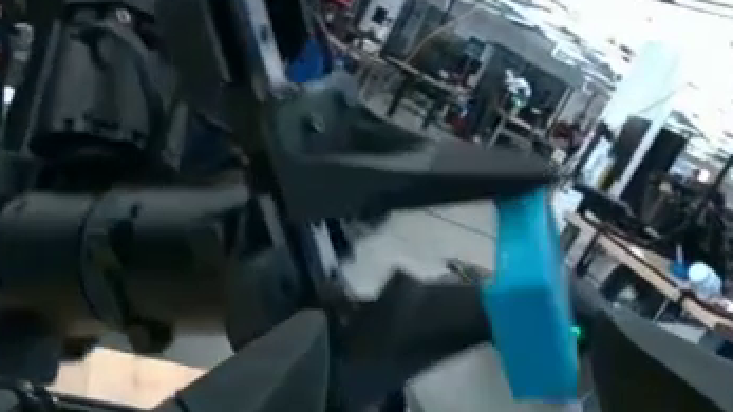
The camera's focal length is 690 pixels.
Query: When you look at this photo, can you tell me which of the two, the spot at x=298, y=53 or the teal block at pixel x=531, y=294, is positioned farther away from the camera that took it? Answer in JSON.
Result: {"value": "spot at x=298, y=53"}
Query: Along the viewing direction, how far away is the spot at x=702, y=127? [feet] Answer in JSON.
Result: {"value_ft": 14.5}
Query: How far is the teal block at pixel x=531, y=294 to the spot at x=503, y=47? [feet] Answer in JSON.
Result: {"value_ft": 18.3}
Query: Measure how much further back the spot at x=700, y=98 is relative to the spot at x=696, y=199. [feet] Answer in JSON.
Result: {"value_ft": 2.8}
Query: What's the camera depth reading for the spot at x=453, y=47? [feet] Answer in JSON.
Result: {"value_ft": 18.2}
